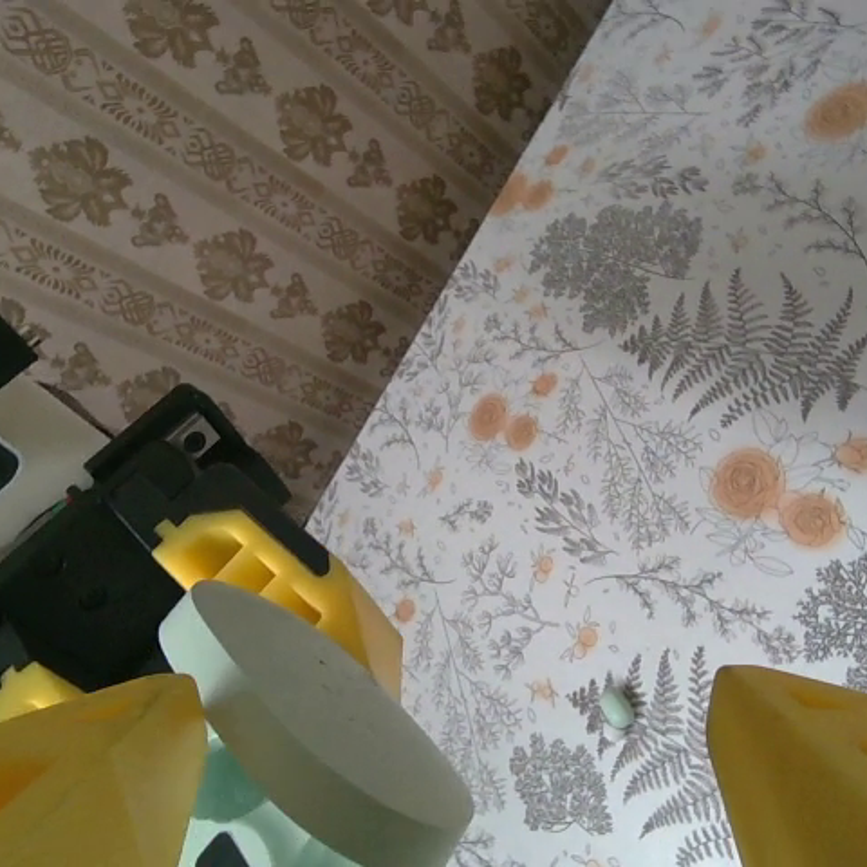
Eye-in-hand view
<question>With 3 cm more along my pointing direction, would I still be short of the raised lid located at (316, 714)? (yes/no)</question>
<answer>No</answer>
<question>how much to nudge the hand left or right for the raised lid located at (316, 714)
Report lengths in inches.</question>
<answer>Left 0.9 in</answer>
